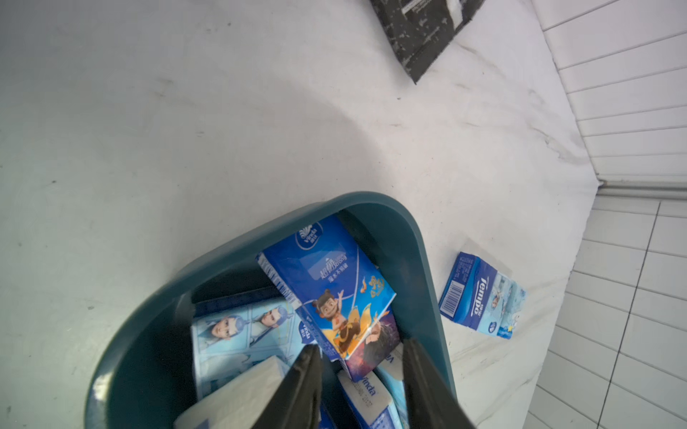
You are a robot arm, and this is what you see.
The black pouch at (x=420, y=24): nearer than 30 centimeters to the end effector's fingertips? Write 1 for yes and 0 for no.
1
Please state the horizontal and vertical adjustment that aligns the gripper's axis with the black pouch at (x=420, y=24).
5.3 centimeters right; 12.9 centimeters up
